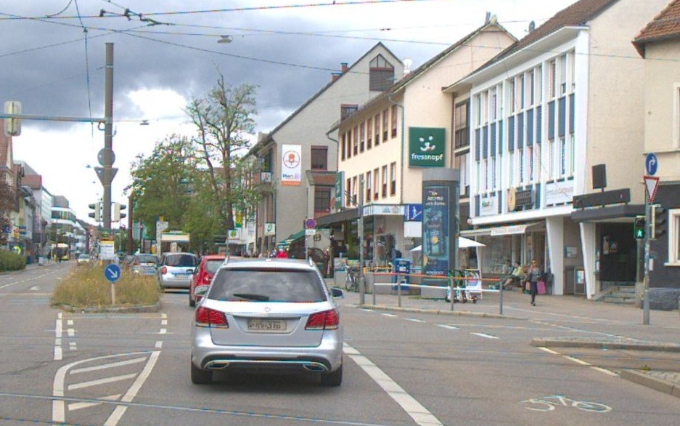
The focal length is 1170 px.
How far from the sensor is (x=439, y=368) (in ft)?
54.3

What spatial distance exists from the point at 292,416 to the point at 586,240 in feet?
117

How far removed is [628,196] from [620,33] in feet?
20.0

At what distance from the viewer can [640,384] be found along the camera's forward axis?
1493cm

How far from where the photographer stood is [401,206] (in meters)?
59.2

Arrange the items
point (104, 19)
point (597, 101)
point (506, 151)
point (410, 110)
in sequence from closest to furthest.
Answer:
point (104, 19) → point (597, 101) → point (506, 151) → point (410, 110)

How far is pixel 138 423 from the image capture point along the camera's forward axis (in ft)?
36.7

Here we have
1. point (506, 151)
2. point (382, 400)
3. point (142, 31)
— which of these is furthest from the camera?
point (506, 151)

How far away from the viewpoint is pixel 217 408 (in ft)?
39.9

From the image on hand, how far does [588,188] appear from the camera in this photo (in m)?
45.9

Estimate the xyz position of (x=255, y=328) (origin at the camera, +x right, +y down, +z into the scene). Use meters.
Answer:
(-0.93, 1.22, 12.87)

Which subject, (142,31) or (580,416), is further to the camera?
(142,31)

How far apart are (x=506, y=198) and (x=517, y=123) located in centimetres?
337

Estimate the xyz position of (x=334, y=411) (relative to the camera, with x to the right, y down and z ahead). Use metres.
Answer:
(-0.06, 1.97, 12.23)

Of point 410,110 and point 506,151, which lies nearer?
point 506,151

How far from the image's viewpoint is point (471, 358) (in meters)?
18.3

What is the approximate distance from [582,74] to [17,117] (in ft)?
71.3

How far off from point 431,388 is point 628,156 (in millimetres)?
33836

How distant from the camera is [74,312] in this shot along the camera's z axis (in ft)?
94.6

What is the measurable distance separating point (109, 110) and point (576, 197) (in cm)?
1876

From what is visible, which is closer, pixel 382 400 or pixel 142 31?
pixel 382 400

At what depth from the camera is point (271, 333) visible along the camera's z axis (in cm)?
1289

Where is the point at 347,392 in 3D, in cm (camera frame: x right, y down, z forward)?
(9, 202, 1385)
